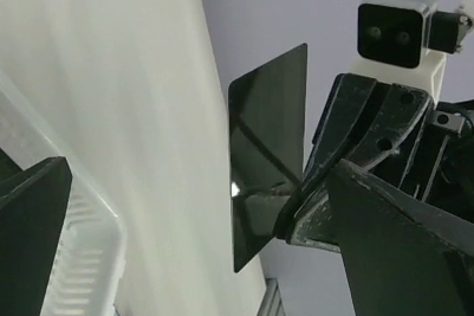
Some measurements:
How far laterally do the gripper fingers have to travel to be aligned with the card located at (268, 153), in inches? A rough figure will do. 1 in to the right
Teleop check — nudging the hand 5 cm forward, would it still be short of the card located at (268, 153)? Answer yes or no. No
